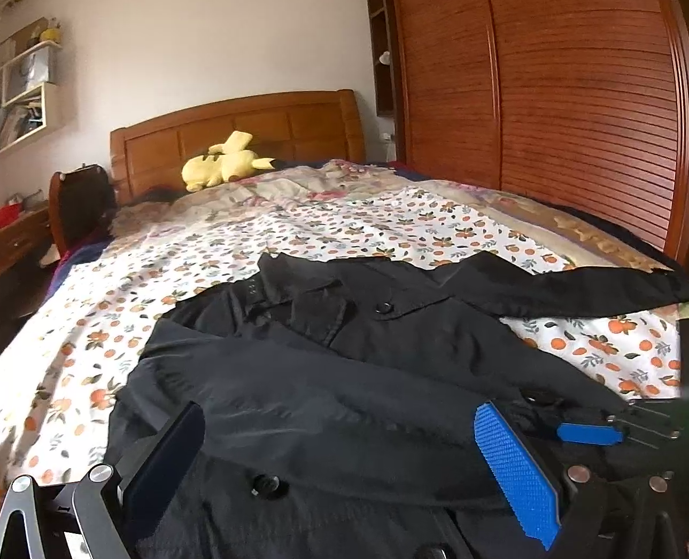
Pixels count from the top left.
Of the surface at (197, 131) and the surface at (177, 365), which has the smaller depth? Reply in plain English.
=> Comparing how far the surface at (197, 131) and the surface at (177, 365) are from the camera, the nearer is the surface at (177, 365).
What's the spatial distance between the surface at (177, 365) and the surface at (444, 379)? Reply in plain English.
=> Measured point to point, the surface at (177, 365) and the surface at (444, 379) are 295mm apart.
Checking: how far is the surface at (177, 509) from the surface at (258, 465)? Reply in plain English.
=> The estimated distance from the surface at (258, 465) to the surface at (177, 509) is 78mm.
